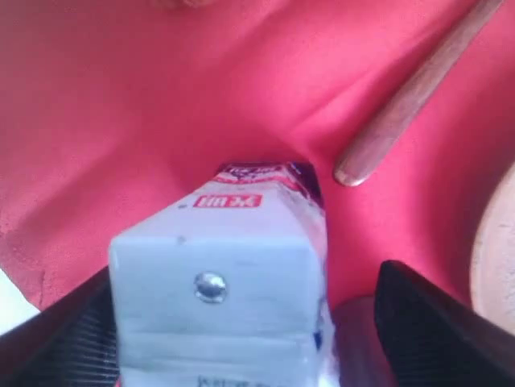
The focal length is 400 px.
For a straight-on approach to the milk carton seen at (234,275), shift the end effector 0.2in to the left and 1.1in up.
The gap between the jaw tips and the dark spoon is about 3.8in.
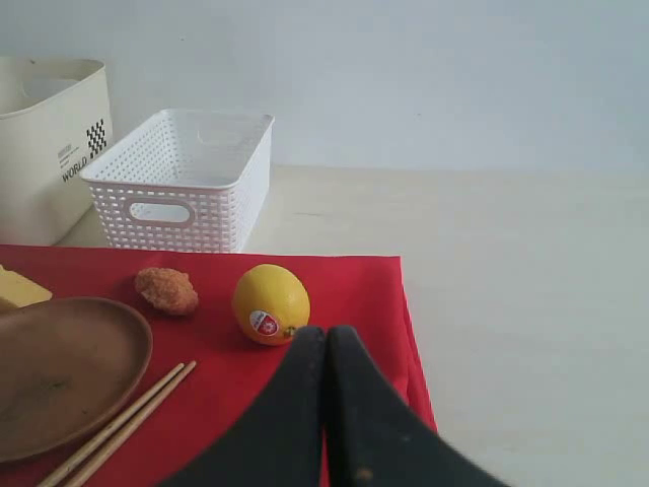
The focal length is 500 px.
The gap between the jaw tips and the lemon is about 9.7in.
